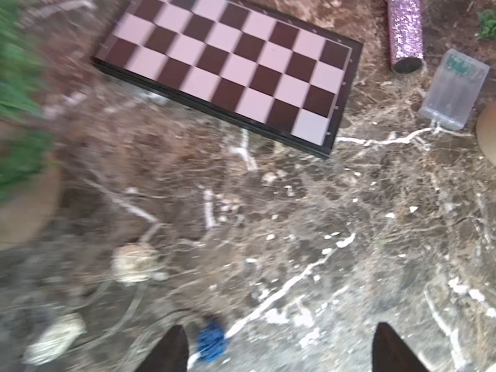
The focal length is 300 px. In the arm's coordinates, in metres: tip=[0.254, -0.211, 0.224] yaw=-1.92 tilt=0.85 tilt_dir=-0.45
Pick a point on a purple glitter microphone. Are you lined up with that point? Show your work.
Purple glitter microphone: at (401, 63)
Spot straight below the gripper: (253, 310)
Gap right in the picture ≈ 0.174 m
Gap up in the picture ≈ 0.260 m
Picture right, in the arm's axes = (cos(yaw), sin(yaw)) = (cos(-1.92), sin(-1.92)) = (-0.342, -0.940)
Picture up, in the arm's axes = (-sin(yaw), cos(yaw)) = (0.940, -0.342)
Move = gap right × picture right + gap up × picture up = 0.174 × (-0.342, -0.940) + 0.260 × (0.940, -0.342) = (0.185, -0.252) m
Goal = tip + move = (0.254, -0.211) + (0.185, -0.252) = (0.439, -0.463) m
Distance to move = √(0.185² + (-0.252)²) = 0.313 m
Lined up (within 0.02 m)? 0.313 ≥ 0.02, so no
